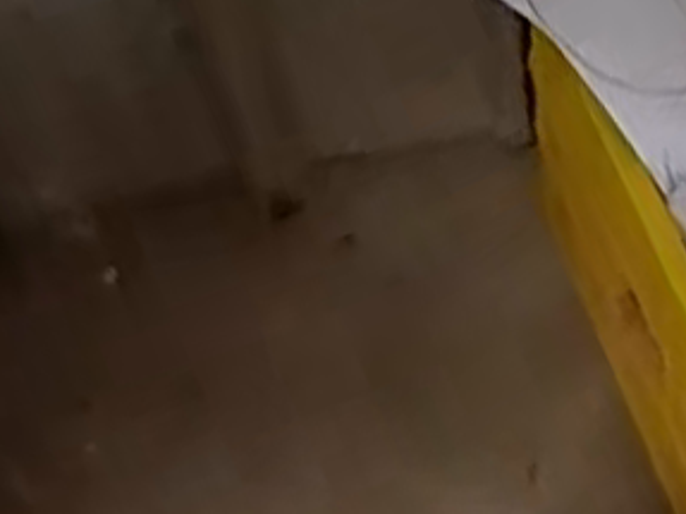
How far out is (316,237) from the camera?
4.560ft

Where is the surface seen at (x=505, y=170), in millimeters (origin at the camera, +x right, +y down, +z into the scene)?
(139, -74, 1368)

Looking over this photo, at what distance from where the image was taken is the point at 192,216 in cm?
136.3

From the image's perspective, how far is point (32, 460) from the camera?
1221 millimetres

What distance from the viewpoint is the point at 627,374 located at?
47.40 inches

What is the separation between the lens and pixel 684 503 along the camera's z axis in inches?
41.62

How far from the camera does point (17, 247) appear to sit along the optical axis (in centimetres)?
131.6

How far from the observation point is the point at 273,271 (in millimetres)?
1404

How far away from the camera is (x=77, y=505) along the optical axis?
1.219 m

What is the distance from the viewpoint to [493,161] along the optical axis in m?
1.367
